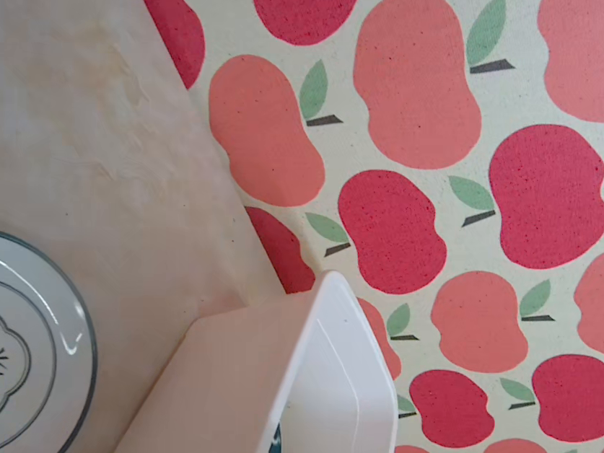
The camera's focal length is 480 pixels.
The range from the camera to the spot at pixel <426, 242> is 26 in.
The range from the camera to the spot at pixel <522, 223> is 23 in.
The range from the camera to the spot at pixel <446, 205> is 24 in.
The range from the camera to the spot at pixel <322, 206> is 26 in.
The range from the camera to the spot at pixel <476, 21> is 20 in.
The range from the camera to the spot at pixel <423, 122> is 23 in.
